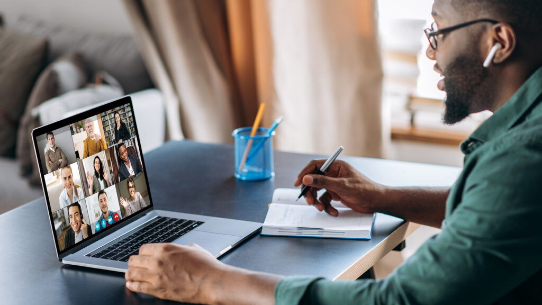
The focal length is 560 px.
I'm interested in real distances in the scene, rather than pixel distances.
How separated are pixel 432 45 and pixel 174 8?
1.89 m

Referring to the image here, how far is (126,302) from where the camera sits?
0.92m

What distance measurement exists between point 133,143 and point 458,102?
2.17 feet

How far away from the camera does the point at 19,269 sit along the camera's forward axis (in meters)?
1.04

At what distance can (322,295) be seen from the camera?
84 cm

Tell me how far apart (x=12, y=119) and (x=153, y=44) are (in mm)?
801

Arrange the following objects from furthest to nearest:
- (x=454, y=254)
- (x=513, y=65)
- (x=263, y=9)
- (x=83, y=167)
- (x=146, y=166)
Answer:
(x=263, y=9) → (x=146, y=166) → (x=83, y=167) → (x=513, y=65) → (x=454, y=254)

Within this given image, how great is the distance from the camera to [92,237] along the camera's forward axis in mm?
1093

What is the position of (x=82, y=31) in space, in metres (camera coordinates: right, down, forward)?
(-1.12, -0.72, 3.33)

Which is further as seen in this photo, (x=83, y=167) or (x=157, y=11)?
(x=157, y=11)

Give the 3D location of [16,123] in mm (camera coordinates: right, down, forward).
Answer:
(-1277, -147, 2812)

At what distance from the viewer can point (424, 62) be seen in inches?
107

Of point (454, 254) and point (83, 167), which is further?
point (83, 167)

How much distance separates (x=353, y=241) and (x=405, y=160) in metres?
1.83

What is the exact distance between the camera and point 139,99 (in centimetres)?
262

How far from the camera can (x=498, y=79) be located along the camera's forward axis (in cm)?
92

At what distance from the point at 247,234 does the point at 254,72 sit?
1.82 meters

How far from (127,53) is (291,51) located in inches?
35.2

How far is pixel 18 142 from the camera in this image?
2.65 metres

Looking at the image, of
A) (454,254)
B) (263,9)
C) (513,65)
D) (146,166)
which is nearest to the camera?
(454,254)

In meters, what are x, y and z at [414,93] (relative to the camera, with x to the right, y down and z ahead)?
(0.72, -0.29, 2.83)

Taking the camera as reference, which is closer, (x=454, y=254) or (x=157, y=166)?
(x=454, y=254)

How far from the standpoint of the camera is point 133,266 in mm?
969
